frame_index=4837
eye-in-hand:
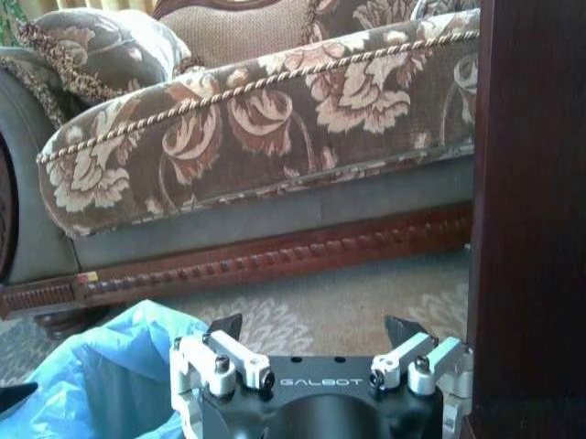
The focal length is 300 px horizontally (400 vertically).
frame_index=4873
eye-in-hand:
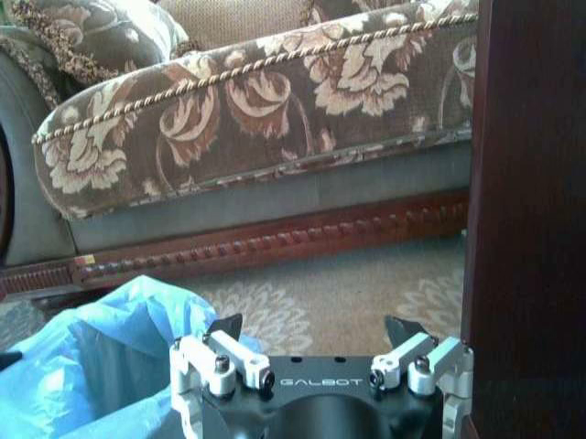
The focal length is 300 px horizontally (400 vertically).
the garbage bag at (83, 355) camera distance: 0.34 meters.
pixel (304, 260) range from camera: 0.91 meters.
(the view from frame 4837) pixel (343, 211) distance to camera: 0.74 meters.
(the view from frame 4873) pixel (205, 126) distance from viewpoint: 0.62 meters.
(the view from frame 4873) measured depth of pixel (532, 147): 0.33 meters.
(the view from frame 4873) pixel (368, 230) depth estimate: 0.75 meters.
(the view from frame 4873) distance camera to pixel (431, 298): 0.69 meters.
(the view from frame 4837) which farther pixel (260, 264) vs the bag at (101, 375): Pixel (260, 264).
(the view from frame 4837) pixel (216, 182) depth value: 0.64 meters.
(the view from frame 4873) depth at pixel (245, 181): 0.65 meters.
